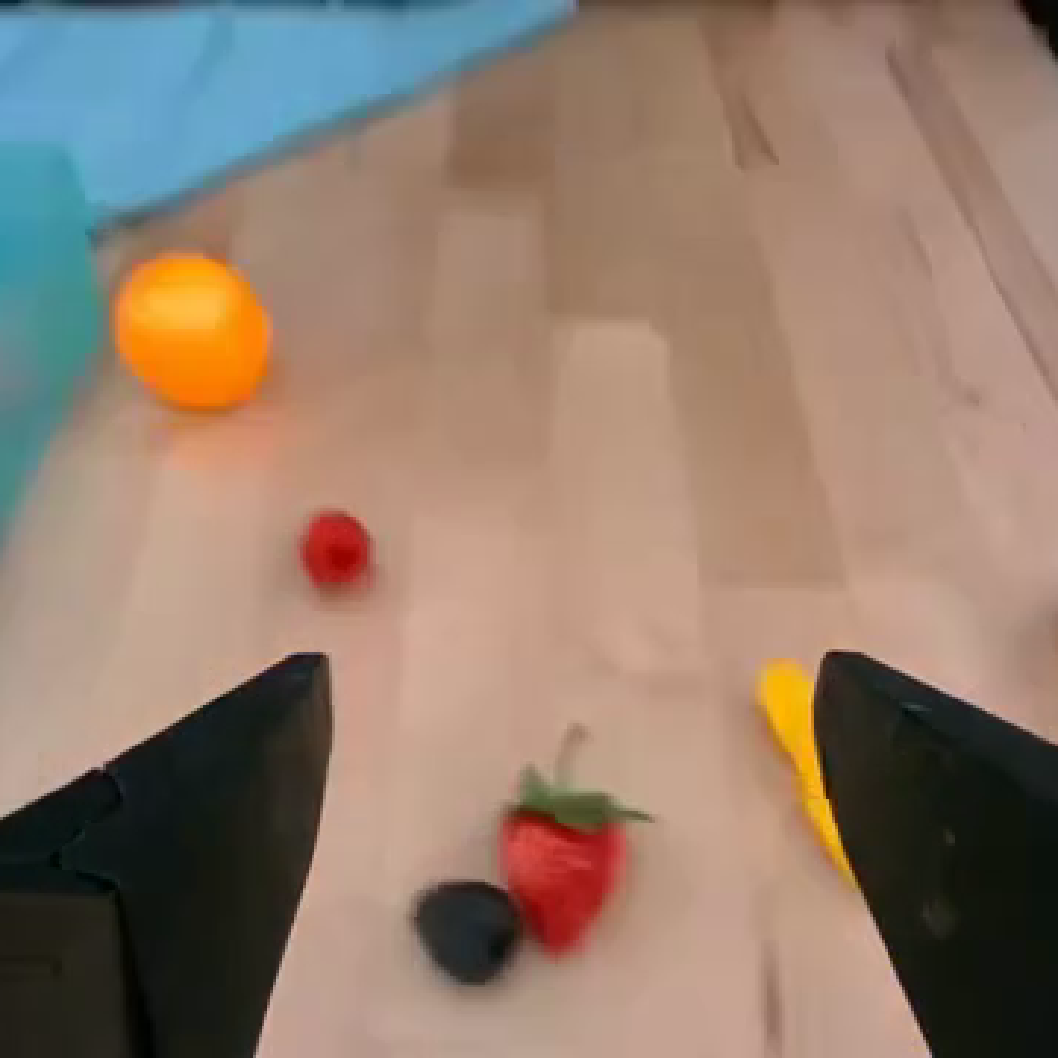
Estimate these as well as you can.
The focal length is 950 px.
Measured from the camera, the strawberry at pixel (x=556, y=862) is 23.1 centimetres away.
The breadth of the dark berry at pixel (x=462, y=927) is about 2.7 centimetres.
